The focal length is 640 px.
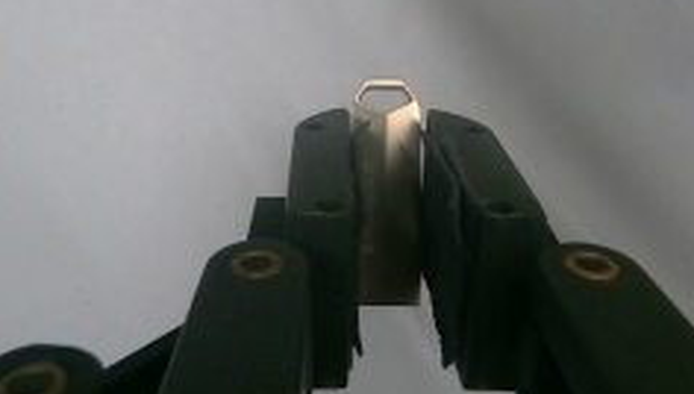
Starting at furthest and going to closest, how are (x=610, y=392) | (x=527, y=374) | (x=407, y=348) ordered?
(x=407, y=348), (x=527, y=374), (x=610, y=392)

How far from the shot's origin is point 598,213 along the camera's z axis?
5.39 inches

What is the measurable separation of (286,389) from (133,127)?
0.10 m

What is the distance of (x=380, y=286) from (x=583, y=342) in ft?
0.13

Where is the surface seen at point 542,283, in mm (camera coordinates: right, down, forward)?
(22, 10, 72)

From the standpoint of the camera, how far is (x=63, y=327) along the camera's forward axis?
136 millimetres

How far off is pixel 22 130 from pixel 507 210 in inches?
4.54

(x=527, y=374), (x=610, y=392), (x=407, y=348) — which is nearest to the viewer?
(x=610, y=392)

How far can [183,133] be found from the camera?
14.2 cm

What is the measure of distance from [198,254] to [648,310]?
0.312ft

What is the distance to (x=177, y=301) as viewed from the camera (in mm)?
136

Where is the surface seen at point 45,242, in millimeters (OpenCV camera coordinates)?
(-66, 10, 139)

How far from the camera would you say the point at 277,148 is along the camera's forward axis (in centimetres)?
14.1

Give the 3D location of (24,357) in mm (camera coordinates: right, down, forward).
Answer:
(-32, 16, 63)

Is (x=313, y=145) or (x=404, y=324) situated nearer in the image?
(x=313, y=145)

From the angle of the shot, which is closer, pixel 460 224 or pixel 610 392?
pixel 610 392

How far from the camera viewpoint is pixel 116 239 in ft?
0.46

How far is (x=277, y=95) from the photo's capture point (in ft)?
0.47

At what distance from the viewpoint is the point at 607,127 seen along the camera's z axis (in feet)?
0.46

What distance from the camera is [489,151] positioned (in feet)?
0.30

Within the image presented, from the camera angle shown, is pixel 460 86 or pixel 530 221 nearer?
pixel 530 221

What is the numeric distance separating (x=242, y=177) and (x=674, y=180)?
0.09m

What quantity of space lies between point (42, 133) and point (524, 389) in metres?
0.12
